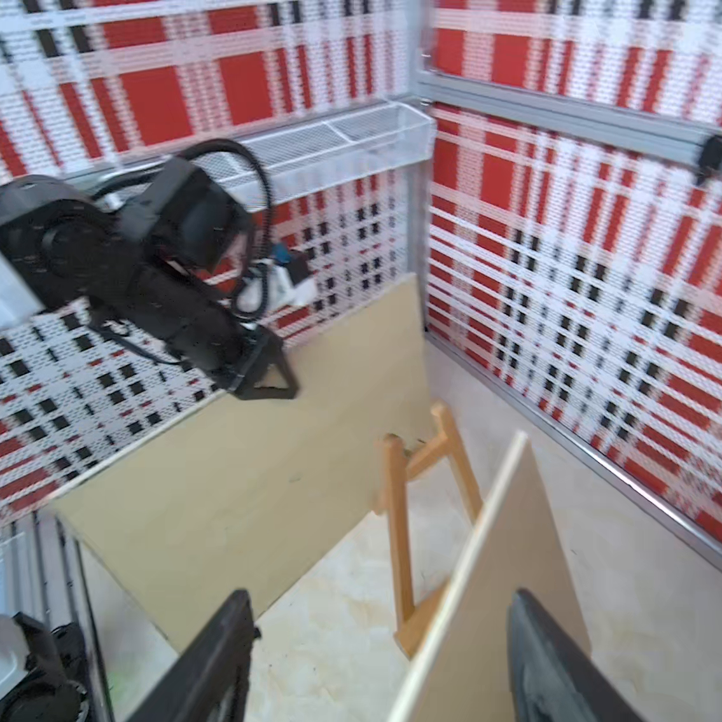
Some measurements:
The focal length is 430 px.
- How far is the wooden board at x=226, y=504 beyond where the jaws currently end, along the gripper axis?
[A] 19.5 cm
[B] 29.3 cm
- [B]
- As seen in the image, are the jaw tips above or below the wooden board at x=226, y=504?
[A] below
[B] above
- [A]
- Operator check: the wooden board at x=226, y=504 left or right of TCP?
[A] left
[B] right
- [A]
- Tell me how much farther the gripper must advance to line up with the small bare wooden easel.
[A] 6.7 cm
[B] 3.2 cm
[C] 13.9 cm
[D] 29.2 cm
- [D]
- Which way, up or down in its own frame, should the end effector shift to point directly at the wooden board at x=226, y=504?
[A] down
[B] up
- [A]
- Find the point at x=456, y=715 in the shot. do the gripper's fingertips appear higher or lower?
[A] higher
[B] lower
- [A]
